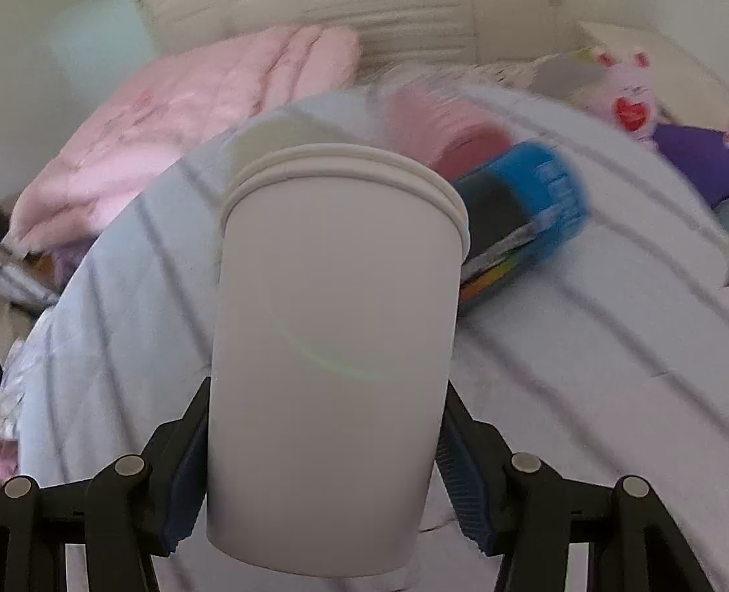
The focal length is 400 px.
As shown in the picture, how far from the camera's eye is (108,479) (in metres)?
0.062

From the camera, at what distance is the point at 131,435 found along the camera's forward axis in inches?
7.69

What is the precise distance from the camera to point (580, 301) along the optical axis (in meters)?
0.203

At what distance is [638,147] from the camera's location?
0.271 m

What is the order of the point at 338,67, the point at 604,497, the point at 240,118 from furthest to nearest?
the point at 338,67 → the point at 240,118 → the point at 604,497

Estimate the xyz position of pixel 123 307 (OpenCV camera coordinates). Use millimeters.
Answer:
(-177, 9, 261)

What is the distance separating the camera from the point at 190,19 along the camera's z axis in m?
1.527

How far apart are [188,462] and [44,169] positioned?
1.315 metres

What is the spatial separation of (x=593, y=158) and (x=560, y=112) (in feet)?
0.246

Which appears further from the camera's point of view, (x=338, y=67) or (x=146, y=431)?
(x=338, y=67)

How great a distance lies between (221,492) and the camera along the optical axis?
7.7 centimetres

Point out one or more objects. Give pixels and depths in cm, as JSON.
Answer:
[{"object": "white cup", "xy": [333, 354], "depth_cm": 7.8}]

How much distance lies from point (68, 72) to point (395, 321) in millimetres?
3215

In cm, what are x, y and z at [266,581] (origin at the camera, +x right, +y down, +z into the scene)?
(-3.9, 12.7, 14.2)

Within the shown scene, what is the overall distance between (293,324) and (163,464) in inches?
1.61

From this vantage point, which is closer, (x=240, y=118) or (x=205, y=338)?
(x=205, y=338)

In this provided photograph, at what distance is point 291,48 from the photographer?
43.94 inches

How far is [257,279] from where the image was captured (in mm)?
84
